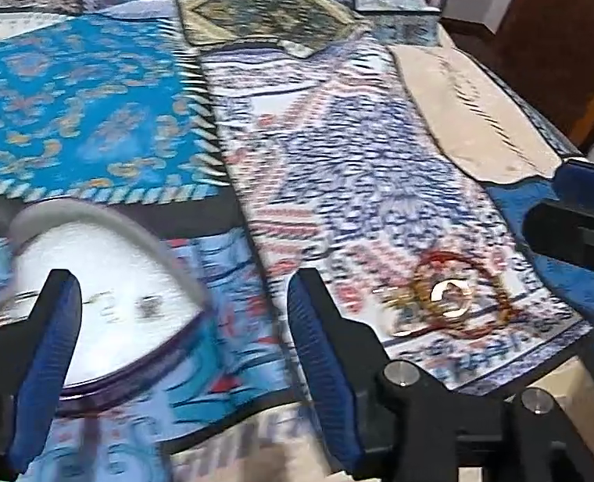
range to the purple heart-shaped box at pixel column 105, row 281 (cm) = 21.0
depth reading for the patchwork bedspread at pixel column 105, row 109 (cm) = 29.3
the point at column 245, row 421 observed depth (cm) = 18.6
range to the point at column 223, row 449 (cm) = 18.2
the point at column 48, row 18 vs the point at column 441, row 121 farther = point at column 48, row 18
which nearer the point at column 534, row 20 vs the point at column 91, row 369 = point at column 91, row 369
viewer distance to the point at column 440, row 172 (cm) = 31.5
